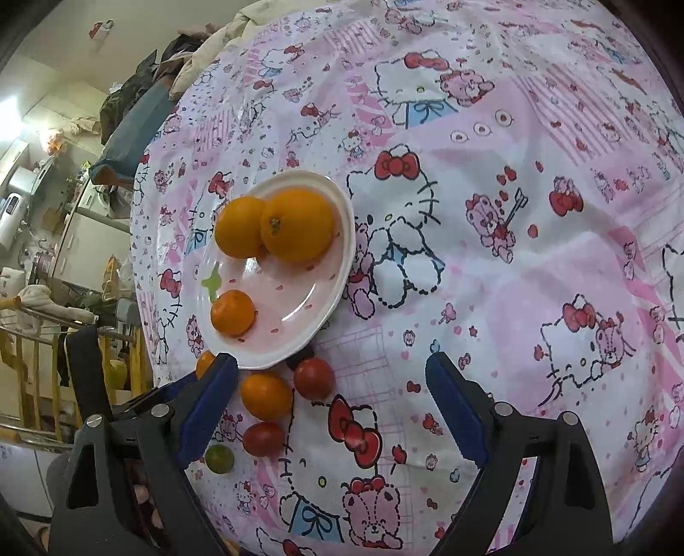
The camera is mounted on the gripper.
Is the orange near x=298, y=220's width bigger than 0.11 m? -> nope
How far do you reckon the orange near x=298, y=220 is from the plate near x=295, y=298? -> approx. 0.071 m
